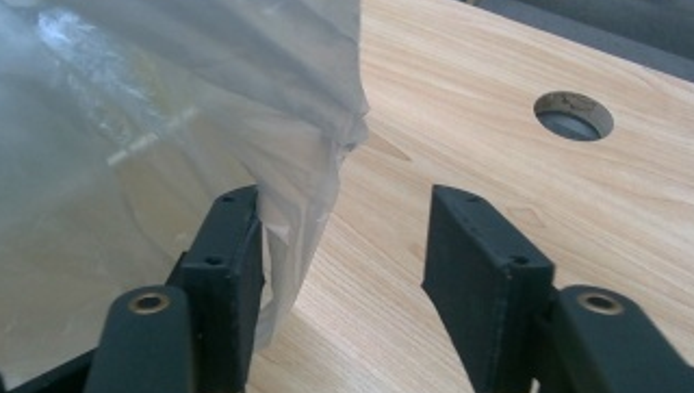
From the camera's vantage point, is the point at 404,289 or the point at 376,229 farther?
the point at 376,229

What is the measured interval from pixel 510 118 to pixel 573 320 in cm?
27.6

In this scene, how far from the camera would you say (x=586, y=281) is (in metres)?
0.25

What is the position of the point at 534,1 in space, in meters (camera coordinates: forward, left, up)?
(1.559, -0.598, 0.627)

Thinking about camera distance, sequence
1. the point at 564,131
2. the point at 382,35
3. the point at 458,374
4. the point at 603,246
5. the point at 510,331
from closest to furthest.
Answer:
the point at 510,331 → the point at 458,374 → the point at 603,246 → the point at 564,131 → the point at 382,35

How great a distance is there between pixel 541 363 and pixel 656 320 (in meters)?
0.20

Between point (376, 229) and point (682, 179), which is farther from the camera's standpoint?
point (682, 179)

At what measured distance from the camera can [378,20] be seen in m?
0.39

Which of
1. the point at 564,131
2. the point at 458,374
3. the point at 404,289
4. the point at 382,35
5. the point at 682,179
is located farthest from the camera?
the point at 382,35

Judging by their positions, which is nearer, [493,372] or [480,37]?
[493,372]

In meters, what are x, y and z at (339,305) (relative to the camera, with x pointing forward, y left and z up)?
(0.232, 0.004, -0.053)

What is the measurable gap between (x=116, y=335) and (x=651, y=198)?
303 mm

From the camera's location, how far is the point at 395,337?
0.22m

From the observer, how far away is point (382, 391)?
0.21 meters

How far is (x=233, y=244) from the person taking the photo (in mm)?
75

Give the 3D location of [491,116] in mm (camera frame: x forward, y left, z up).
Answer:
(323, -95, 54)

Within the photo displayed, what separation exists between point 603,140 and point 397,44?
0.16m

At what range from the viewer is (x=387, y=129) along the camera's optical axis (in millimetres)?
312

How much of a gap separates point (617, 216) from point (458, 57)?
161 millimetres

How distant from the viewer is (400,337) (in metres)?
0.22

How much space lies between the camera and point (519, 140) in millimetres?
310

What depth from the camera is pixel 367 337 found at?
0.729 ft

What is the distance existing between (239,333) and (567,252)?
0.23m
